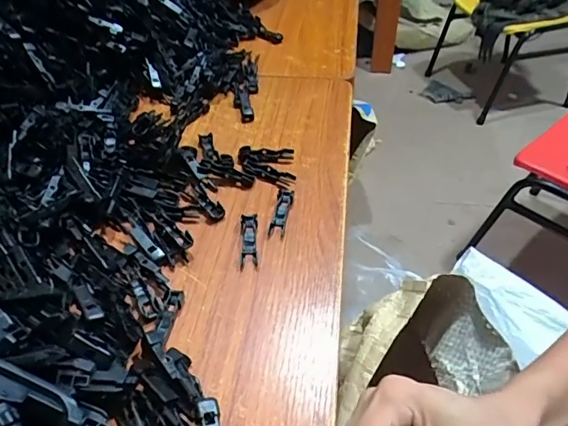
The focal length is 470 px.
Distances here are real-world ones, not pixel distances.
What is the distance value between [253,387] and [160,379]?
0.06 meters

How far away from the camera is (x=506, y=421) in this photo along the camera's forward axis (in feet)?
0.76

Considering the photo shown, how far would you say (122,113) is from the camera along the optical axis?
50.7 centimetres

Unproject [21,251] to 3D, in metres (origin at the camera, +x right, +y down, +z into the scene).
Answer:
(-0.190, 0.028, 0.336)

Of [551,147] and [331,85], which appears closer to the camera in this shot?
[331,85]

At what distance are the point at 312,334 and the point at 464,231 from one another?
1069 millimetres

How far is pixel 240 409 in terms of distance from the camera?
0.942 feet

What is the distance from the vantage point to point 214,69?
1.875 ft

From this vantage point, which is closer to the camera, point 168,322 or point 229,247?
point 168,322

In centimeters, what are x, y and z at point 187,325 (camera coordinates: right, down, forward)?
(-6.9, 8.0, 33.0)

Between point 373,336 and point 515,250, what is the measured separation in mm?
931

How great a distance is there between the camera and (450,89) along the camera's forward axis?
186.2cm

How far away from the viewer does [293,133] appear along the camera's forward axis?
499mm

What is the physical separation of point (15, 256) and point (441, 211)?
115.2 centimetres

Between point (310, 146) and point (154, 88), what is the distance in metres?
0.21

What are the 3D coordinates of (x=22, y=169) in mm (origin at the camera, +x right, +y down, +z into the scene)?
(-228, -38, 405)

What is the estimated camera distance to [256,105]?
21.13 inches

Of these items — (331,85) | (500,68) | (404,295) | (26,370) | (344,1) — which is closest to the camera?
(26,370)

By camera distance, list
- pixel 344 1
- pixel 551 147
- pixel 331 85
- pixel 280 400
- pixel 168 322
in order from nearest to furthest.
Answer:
pixel 280 400, pixel 168 322, pixel 331 85, pixel 344 1, pixel 551 147

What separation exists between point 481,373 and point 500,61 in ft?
6.77

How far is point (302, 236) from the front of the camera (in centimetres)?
39.1

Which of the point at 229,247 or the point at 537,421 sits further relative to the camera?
the point at 229,247

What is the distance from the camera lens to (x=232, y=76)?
568mm
